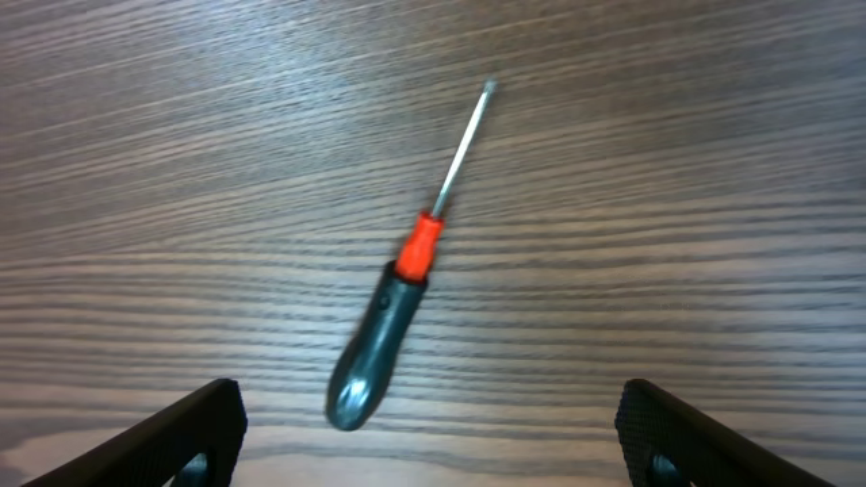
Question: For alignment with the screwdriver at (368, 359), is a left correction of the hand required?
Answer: Yes

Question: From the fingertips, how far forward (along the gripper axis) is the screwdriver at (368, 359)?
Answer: 0.060 m

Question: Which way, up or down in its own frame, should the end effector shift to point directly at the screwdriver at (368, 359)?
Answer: Down

